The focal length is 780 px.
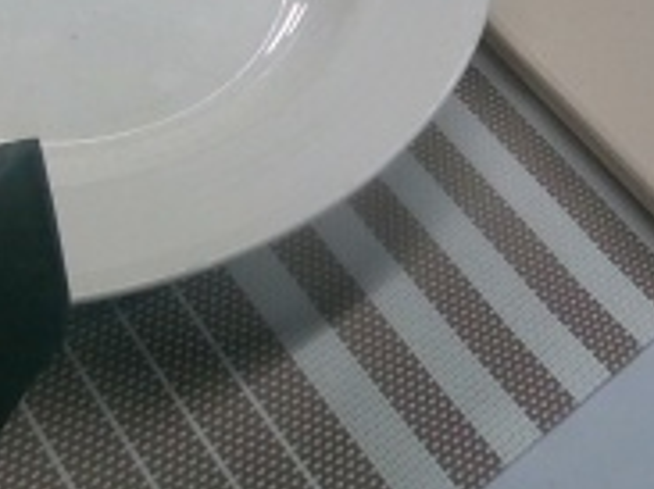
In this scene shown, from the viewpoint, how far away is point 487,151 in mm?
199

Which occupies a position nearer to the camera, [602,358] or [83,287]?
[83,287]

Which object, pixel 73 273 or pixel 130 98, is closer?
pixel 73 273

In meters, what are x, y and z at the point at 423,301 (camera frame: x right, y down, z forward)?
(0.022, 0.013, 0.177)

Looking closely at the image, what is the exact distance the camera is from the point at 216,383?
16.4cm

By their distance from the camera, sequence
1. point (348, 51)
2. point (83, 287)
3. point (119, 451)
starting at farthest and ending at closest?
1. point (348, 51)
2. point (119, 451)
3. point (83, 287)

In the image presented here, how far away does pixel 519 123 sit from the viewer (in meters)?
0.205

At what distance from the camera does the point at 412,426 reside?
16.3cm

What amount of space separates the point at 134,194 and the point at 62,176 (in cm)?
2.9

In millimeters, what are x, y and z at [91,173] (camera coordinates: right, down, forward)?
(-51, -16, 175)

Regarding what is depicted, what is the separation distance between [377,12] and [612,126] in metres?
0.073

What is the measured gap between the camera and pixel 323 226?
0.603 feet

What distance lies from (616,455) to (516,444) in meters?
0.023

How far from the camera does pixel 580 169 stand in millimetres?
199

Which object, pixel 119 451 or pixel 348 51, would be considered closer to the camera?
pixel 119 451

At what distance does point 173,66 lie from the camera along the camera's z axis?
7.66 inches

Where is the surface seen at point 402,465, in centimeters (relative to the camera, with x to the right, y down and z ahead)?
(1.6, 4.6, 15.9)

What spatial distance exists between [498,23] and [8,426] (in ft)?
0.512

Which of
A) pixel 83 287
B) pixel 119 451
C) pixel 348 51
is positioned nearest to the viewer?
pixel 83 287

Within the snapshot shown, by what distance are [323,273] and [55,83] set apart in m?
0.079

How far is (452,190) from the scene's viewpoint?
0.192 metres

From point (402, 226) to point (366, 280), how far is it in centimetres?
1.7

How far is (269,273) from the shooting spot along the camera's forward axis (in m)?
0.177
